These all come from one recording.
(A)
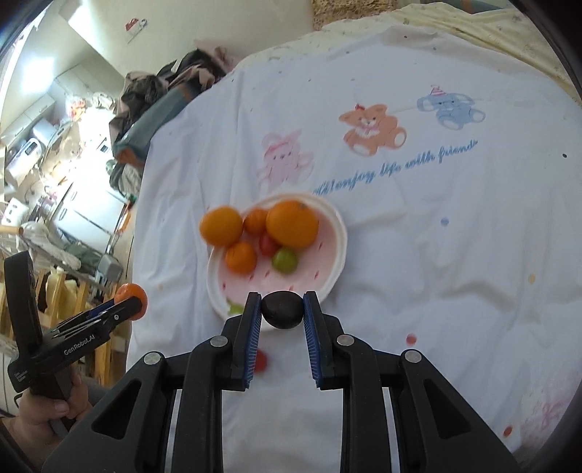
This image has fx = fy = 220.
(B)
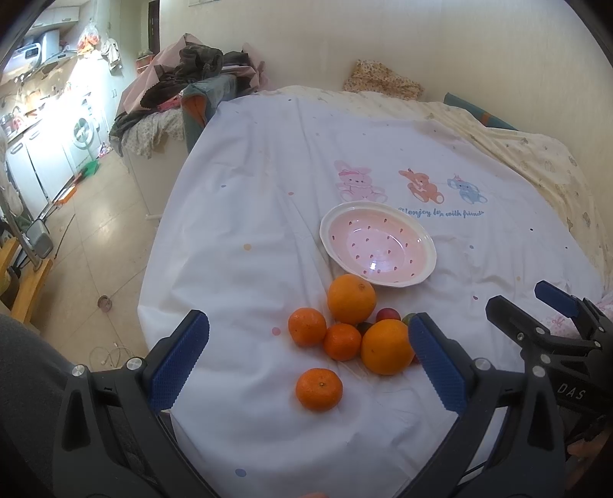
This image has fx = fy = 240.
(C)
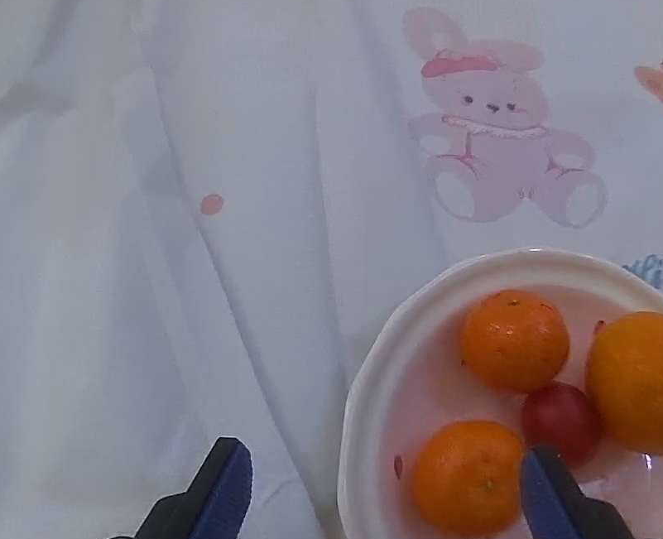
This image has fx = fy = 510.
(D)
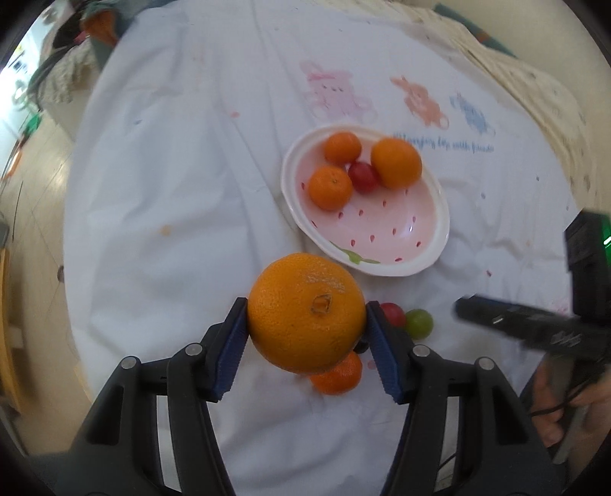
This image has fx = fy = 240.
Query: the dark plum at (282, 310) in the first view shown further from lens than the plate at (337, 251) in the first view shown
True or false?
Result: False.
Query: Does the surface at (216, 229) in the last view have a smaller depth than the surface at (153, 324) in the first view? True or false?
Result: True.
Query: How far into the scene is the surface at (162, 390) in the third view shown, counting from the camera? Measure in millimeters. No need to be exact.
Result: 171
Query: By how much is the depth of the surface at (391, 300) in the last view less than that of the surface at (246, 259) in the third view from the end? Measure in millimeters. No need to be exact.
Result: 93
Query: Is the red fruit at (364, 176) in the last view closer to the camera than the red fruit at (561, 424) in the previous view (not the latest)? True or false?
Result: False.
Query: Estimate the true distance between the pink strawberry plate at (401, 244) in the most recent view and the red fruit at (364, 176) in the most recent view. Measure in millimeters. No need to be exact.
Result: 84
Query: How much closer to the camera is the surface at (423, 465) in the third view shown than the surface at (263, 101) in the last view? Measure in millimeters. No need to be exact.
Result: 103
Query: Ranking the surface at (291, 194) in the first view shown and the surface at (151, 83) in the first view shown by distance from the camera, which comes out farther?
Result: surface at (151, 83) in the first view shown
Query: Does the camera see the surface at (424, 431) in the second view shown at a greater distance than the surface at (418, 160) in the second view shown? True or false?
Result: False.
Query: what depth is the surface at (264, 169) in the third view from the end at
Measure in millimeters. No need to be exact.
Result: 488
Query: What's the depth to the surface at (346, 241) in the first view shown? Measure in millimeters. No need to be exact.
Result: 238
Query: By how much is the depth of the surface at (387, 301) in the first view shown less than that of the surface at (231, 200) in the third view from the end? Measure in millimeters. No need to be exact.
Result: 198
